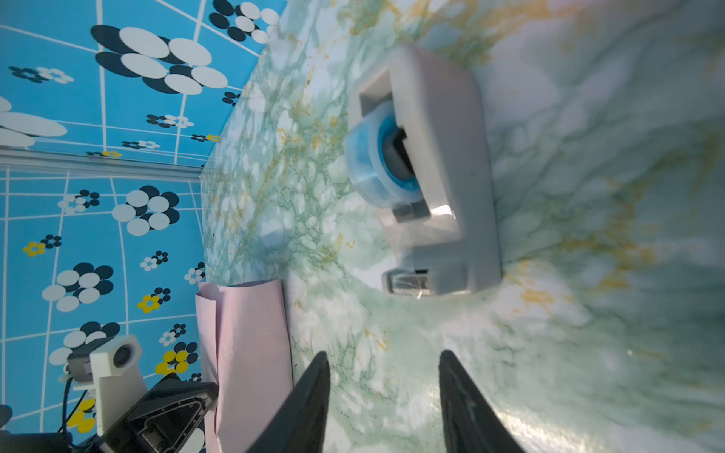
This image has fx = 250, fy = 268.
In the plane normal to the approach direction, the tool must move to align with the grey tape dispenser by 27 mm to the right and 61 mm up.
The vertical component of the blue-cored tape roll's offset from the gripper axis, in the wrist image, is 59 mm up.
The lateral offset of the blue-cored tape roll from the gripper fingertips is 5 mm to the left.
